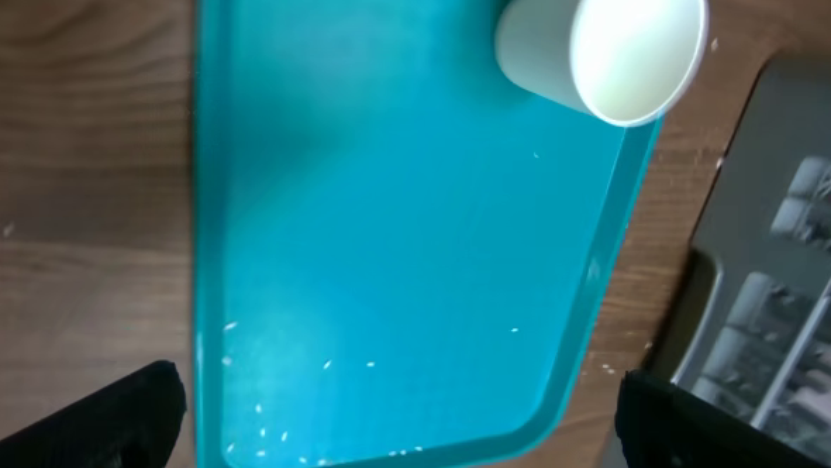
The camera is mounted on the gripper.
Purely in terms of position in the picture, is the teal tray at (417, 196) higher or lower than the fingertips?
higher
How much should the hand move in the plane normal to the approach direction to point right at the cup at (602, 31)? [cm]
9.2 centimeters to the right, then 5.9 centimeters up
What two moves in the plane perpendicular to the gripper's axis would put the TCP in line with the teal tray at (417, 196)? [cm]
1.1 centimeters to the right, then 4.2 centimeters down
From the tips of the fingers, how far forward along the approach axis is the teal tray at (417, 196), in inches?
7.9 inches
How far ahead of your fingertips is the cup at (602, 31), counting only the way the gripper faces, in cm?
15.4 centimeters
